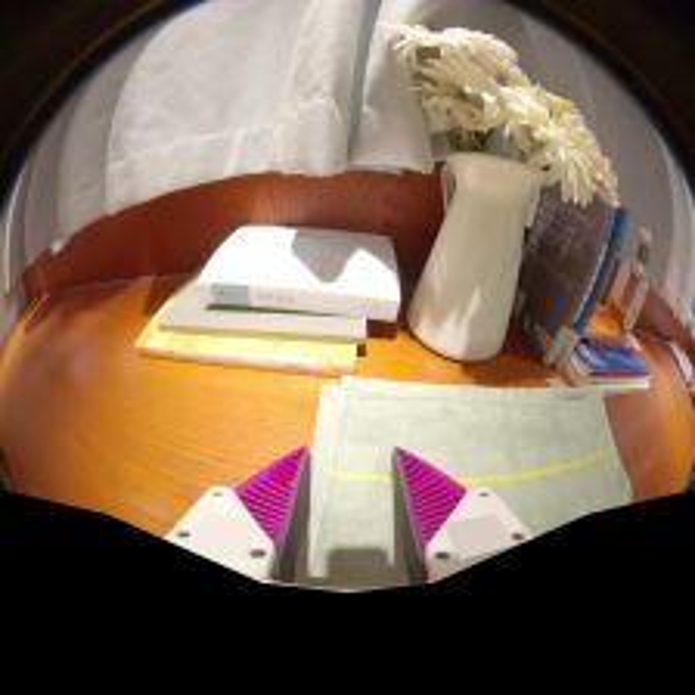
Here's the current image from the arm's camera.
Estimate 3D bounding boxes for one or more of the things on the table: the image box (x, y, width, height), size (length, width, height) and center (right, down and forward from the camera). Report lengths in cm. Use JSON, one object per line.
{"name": "yellow book", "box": [133, 292, 224, 83], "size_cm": [27.2, 5.3, 1.8], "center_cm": [-12.8, -0.2, 27.9]}

